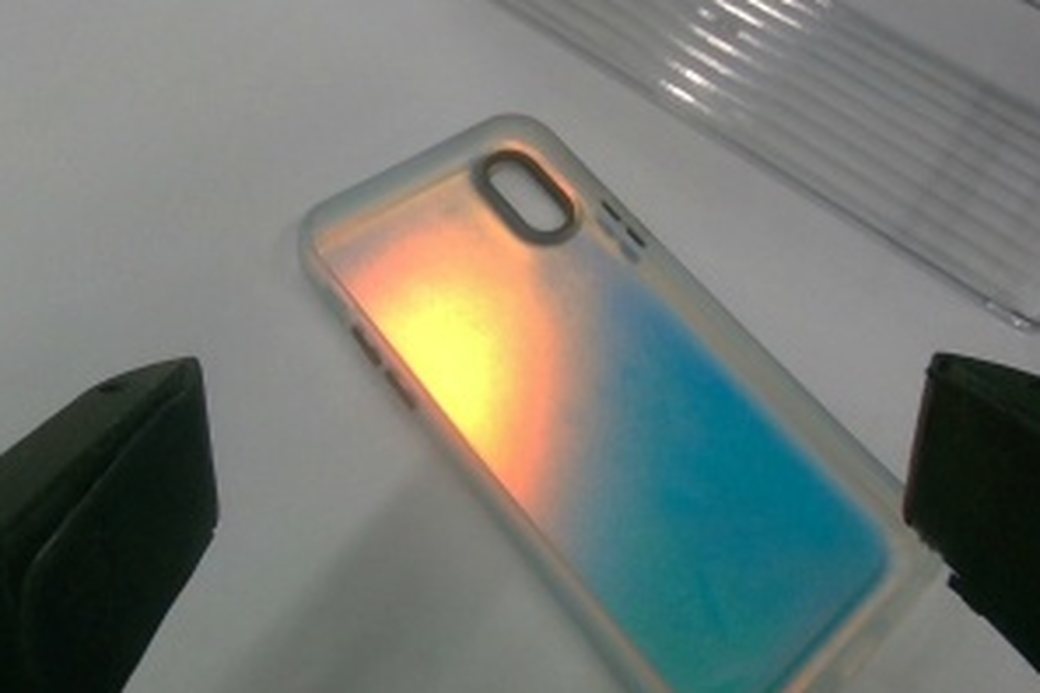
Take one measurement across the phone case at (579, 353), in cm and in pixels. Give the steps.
True span ≈ 15.5 cm
Edges: (422, 155), (838, 679)
Span in pixels = √((838 - 422)² + (679 - 155)²) = 669 px
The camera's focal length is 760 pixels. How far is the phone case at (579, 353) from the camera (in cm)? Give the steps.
Distance from the camera = focal length × true span / span in pixels = 760 × 15.5 / 669 = 17.6 cm
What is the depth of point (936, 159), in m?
0.23
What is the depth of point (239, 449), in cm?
15.7
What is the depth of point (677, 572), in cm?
15.6
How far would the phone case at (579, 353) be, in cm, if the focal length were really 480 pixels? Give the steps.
Distance from the camera = focal length × true span / span in pixels = 480 × 15.5 / 669 = 11.1 cm
